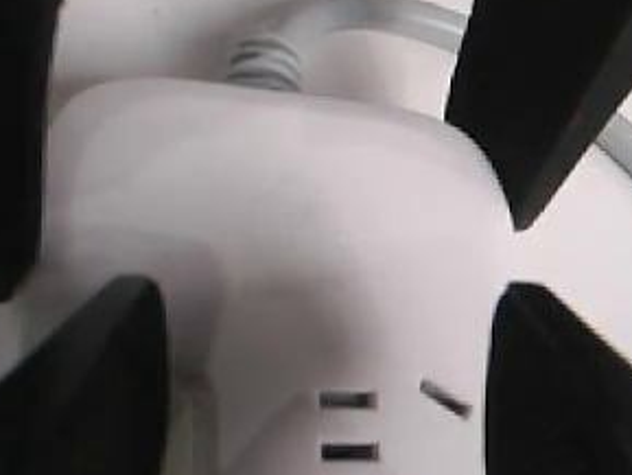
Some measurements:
Distance of the surface at (405, 410) from camera < 10 inches? (yes/no) Answer: yes
Distance of the surface at (173, 18) from camera < 20 inches? (yes/no) Answer: yes
Distance of the surface at (160, 346) from camera < 6.7 inches? (yes/no) Answer: yes
Distance of the surface at (486, 147) from camera < 5 inches? (yes/no) Answer: no
Distance of the surface at (125, 292) from camera < 3 inches? (yes/no) Answer: no
